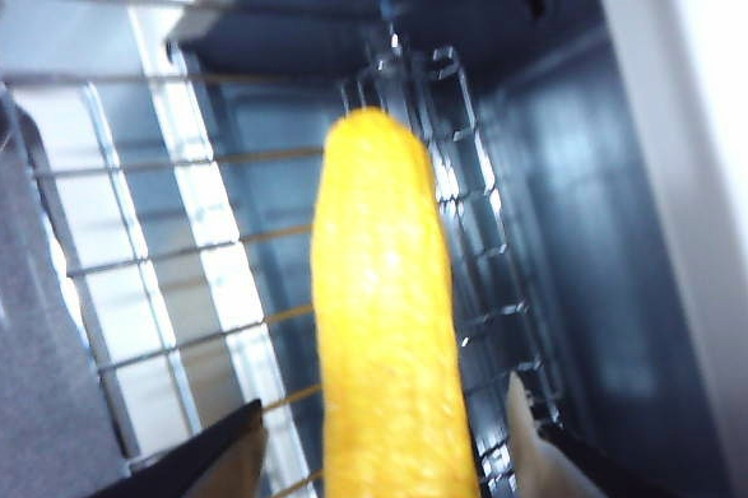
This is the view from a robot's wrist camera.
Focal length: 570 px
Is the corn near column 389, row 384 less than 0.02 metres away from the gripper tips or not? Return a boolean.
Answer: true
